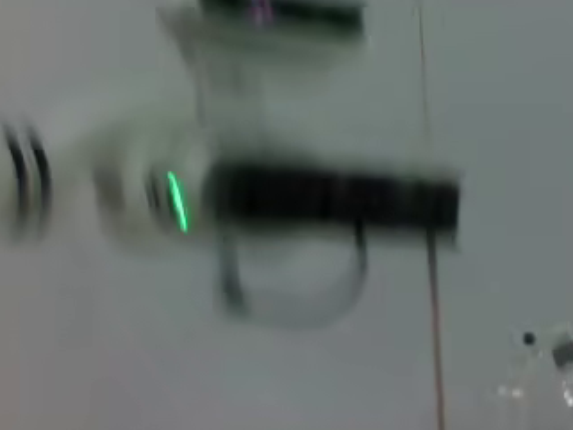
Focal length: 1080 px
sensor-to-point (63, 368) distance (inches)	32.1
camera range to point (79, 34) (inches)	29.2
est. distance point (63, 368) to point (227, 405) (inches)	4.9
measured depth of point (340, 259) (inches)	30.9
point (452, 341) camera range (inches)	31.7
